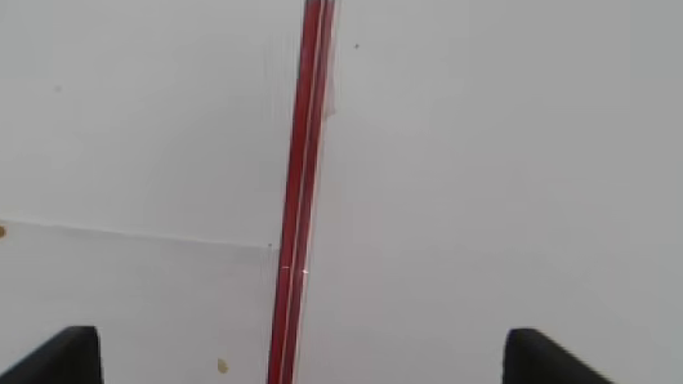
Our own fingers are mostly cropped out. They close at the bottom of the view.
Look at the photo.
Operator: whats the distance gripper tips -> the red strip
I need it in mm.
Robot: Close to 146 mm.
